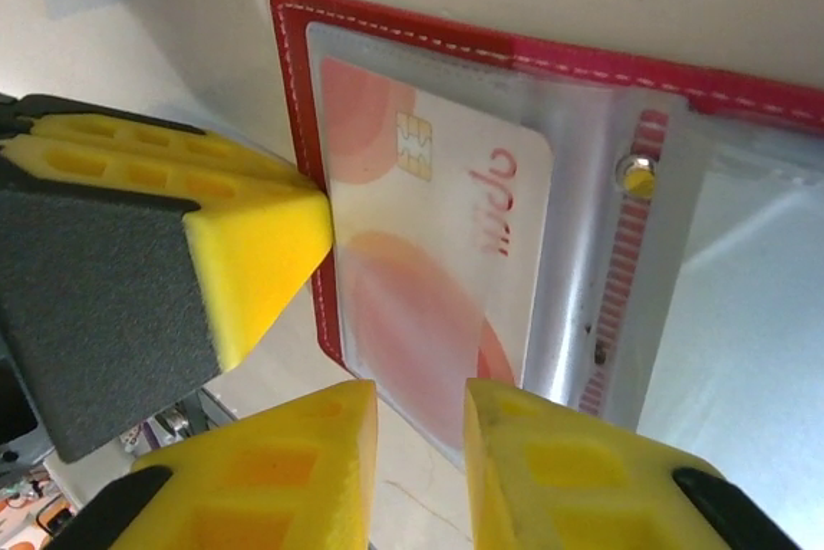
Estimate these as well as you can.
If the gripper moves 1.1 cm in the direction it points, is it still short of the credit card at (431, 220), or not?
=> Yes.
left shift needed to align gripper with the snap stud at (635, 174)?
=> No.
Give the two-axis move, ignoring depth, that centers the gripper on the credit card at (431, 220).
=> Right: 0.2 cm and up: 2.2 cm.
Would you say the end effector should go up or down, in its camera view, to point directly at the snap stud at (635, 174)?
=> Up.
